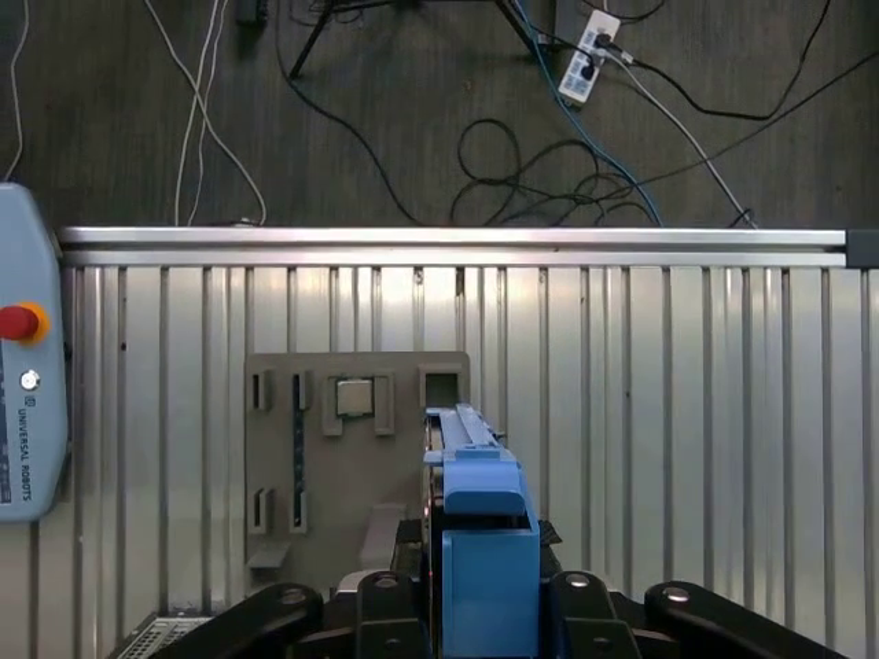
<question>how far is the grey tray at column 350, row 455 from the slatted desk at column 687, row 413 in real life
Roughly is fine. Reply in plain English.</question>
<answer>Around 32 cm, point to point.</answer>
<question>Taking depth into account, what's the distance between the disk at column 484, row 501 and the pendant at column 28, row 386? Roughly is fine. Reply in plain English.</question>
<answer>About 50 cm.</answer>
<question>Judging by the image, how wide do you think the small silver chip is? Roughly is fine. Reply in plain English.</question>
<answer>About 3 cm, judging by the image.</answer>
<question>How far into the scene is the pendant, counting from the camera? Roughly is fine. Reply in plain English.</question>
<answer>It's roughly 47 cm from the lens.</answer>
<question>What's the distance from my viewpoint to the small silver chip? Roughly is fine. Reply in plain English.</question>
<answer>Around 50 cm.</answer>
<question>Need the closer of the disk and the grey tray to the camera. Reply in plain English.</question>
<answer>The disk.</answer>
